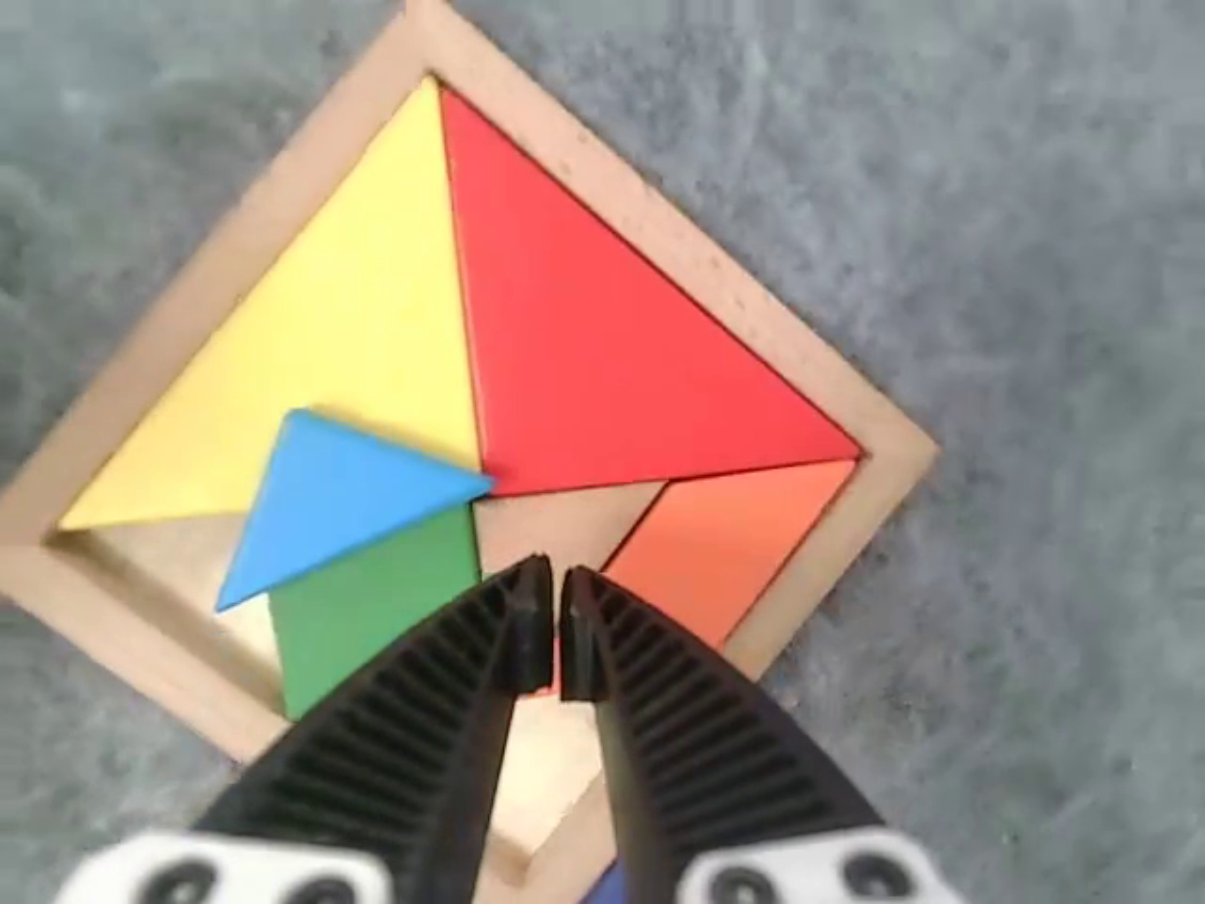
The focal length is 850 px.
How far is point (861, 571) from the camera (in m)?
0.167
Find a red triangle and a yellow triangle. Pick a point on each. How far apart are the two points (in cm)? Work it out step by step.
Red triangle: pixel (609, 381), depth ≈ 15.0 cm
Yellow triangle: pixel (349, 330), depth ≈ 14.5 cm
Offset across the image ≈ 4.5 cm
Depth offset = 15.0 - 14.5 = 0.5 cm
Distance = √(offset across the image² + depth offset²) = √(4.5² + 0.5²) = 4.5 cm
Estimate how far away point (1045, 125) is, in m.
0.165
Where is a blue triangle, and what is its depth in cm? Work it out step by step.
Location: (341, 488)
Edge pixels: (295, 412), (355, 546)
Size in the image = √((355 - 295)² + (546 - 412)²) = 147 px
Physical size ≈ 2.4 cm
Depth = focal length × physical size / size in the image = 850 × 2.4 / 147 = 13.9 cm
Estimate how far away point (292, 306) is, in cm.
14.3
